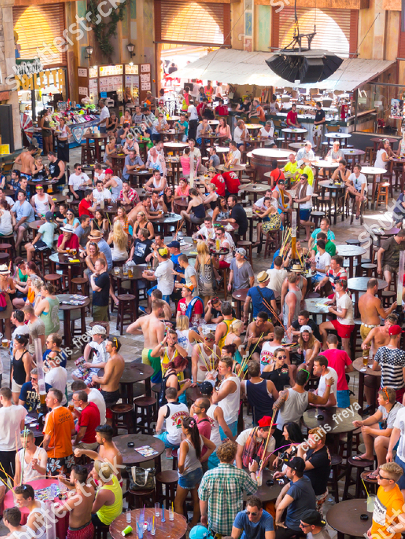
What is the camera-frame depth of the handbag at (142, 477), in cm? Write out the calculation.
Edges: (130, 477), (155, 477)
True span parallel to the image plane: about 20.4 cm
Span in the image = 155 - 130 = 25 px
Focal length: about 920 px
Distance from the camera = focal length * true span / span in the image = 920 * 20.4 / 25 = 750.7 cm
